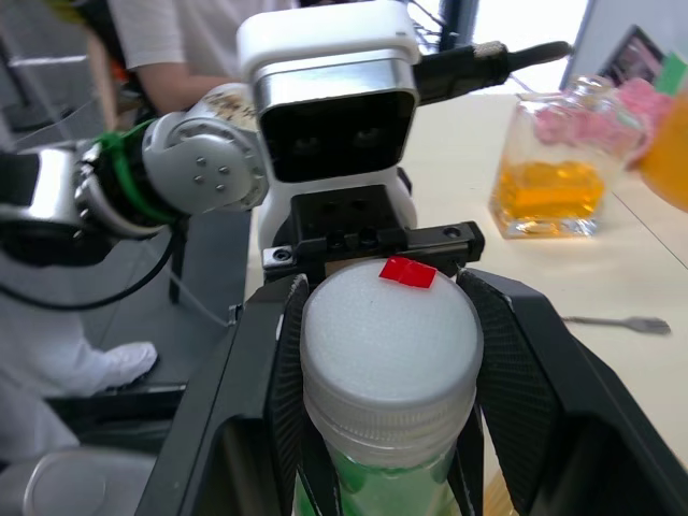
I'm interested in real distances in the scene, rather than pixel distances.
Report the point-to-point distance between the spot at pixel (x=280, y=331) and the spot at pixel (x=559, y=205). Estimated: 38.0cm.
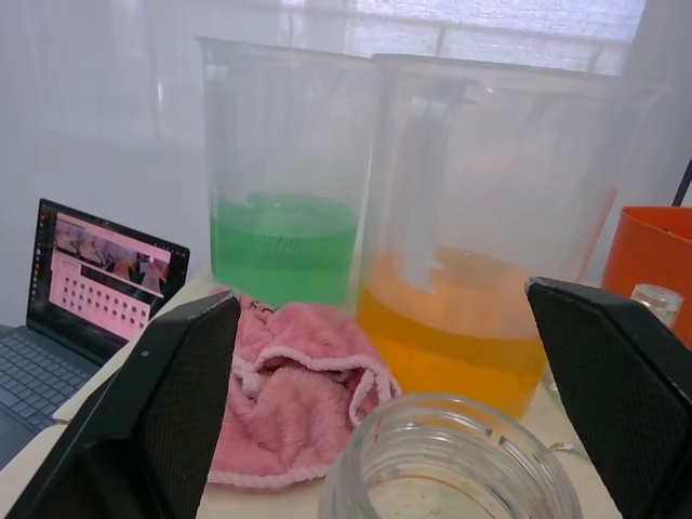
Report the point-to-point distance between the spot at pixel (x=204, y=421) and the spot at pixel (x=291, y=263). Estimated: 32.3cm.
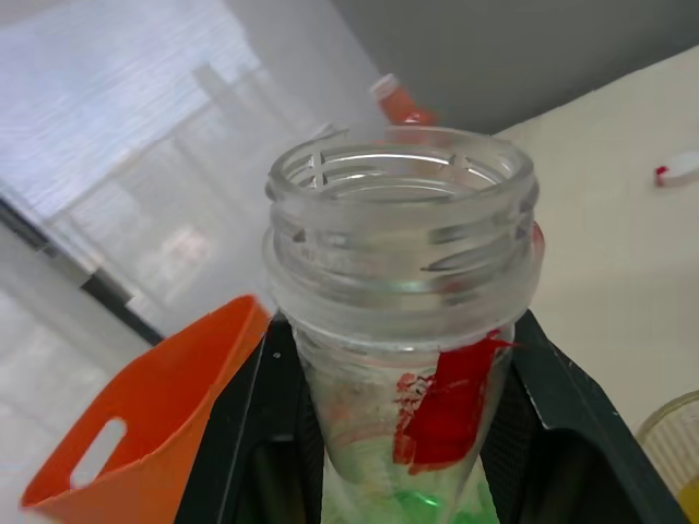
Report the point-to-point distance between the spot at pixel (x=117, y=141) and the spot at pixel (x=196, y=82). Estimated: 19.2cm.
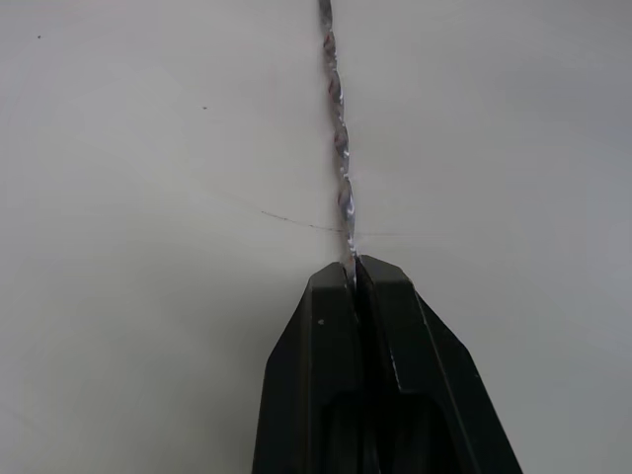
Report the point-to-point distance between the spot at pixel (x=261, y=203) and the spot at pixel (x=355, y=334). Estimated: 6.0cm.
